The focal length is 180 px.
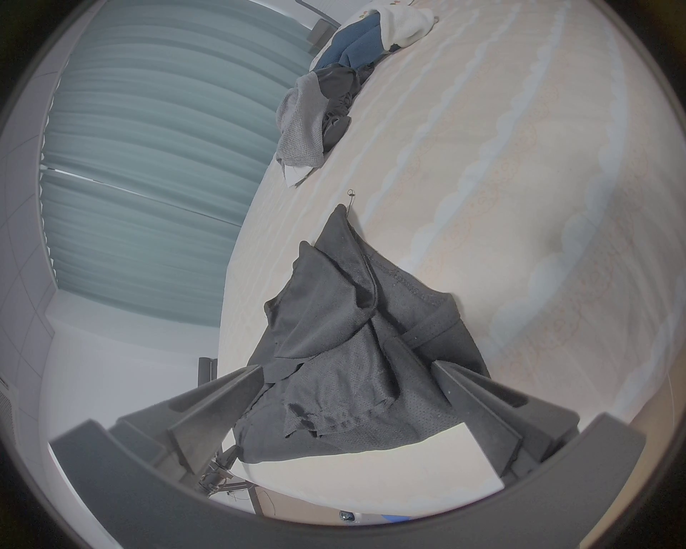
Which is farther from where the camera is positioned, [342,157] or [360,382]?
[342,157]

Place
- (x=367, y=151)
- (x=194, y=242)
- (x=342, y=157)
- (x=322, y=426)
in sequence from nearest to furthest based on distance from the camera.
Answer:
(x=322, y=426)
(x=367, y=151)
(x=342, y=157)
(x=194, y=242)

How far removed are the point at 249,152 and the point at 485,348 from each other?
5.511 ft

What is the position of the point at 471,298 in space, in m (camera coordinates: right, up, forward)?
(0.073, -0.014, 0.092)

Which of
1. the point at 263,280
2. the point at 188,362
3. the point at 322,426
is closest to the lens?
the point at 322,426

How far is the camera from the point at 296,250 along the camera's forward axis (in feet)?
0.97

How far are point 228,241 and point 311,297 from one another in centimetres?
178.6

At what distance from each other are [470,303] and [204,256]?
2101 millimetres

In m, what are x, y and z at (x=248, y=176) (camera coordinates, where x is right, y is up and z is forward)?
(-0.763, 0.800, 1.298)

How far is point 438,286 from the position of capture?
0.11 m

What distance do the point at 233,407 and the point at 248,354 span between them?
41.4 cm

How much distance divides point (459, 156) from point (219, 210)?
5.843 ft

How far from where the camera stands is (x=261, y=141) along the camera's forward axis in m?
1.16

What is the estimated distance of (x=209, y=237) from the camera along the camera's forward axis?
4.905 feet

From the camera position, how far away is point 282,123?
0.992ft

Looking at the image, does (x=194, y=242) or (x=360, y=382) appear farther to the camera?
(x=194, y=242)

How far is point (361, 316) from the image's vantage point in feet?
0.44

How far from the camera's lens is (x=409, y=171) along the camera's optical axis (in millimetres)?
149

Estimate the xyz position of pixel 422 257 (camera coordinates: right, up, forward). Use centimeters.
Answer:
(5.6, 1.2, 12.4)

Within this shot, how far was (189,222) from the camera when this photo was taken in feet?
4.34

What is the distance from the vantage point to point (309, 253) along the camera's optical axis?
8.68 inches

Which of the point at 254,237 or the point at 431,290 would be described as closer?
the point at 431,290

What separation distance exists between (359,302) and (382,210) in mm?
88
